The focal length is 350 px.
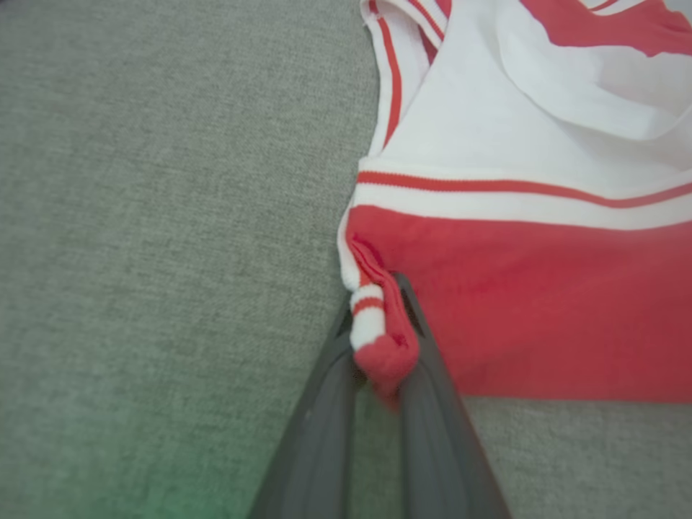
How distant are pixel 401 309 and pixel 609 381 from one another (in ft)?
0.243

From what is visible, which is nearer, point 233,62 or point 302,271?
point 302,271

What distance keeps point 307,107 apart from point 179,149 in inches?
1.79

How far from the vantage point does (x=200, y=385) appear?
8.9 cm

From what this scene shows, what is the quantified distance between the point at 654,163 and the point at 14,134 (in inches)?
8.60

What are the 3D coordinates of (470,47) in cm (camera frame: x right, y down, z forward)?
(5.2, -8.9, 14.3)

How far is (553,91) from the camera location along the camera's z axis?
13.6 cm

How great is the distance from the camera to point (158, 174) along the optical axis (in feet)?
0.361

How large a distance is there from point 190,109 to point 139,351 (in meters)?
0.080

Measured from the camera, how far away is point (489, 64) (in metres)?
0.140

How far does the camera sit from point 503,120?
12.9 cm

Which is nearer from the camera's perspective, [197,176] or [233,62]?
[197,176]

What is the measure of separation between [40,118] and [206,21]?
0.070 metres

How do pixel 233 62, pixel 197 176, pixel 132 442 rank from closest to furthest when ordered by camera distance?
pixel 132 442, pixel 197 176, pixel 233 62

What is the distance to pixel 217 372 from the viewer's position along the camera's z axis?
0.091 meters

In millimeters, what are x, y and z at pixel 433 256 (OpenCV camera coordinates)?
(27, -1, 104)

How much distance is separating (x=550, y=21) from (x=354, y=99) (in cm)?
11.2

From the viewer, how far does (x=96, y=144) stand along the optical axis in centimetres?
11.2

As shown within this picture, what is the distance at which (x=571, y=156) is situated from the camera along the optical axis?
12.4 cm

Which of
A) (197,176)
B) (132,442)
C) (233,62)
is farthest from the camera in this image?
(233,62)

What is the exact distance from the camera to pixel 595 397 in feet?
0.322

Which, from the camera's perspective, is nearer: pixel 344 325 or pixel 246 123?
pixel 344 325

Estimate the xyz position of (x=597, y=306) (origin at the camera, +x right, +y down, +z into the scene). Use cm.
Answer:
(7.9, 1.5, 10.2)
